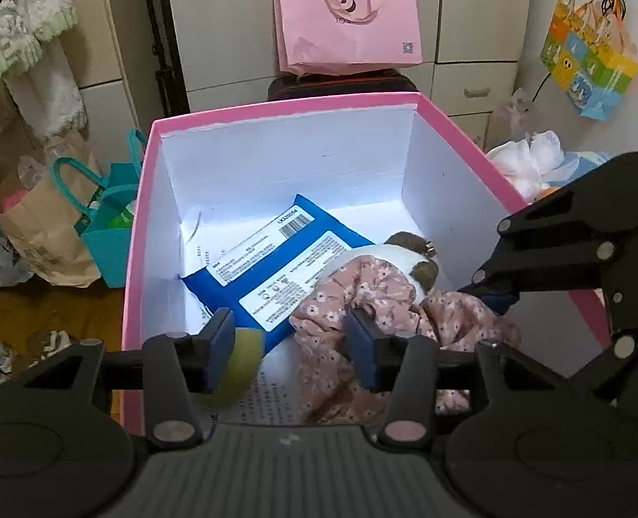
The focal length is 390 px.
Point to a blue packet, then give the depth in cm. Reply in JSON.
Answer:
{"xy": [276, 263], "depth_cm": 28.3}

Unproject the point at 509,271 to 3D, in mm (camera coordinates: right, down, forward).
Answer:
(82, 7, 155)

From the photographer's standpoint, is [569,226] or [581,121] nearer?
[569,226]

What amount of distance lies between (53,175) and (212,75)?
1.524 ft

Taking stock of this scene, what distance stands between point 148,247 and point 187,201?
0.12 meters

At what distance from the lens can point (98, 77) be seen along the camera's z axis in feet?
2.90

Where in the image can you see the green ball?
(236, 370)

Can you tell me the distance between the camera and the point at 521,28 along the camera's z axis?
3.217 feet

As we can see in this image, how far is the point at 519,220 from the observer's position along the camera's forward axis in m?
0.17

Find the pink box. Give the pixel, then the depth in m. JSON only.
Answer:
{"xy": [282, 108], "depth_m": 0.268}

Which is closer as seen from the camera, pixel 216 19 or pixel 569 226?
pixel 569 226

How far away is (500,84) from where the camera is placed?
113.0 cm

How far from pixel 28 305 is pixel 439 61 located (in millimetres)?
1496

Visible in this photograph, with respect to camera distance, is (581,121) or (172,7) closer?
(172,7)

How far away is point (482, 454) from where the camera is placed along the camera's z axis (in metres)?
0.06

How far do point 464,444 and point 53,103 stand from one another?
1.12m

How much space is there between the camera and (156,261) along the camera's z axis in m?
0.21

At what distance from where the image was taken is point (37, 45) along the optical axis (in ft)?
2.02

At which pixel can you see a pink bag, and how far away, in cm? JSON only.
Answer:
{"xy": [346, 15], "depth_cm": 74.4}

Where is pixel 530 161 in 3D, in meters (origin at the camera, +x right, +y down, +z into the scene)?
(0.205, -0.088, 0.332)

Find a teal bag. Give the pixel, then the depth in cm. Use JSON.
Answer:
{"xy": [107, 215], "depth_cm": 85.8}

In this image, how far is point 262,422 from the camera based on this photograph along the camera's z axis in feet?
0.73
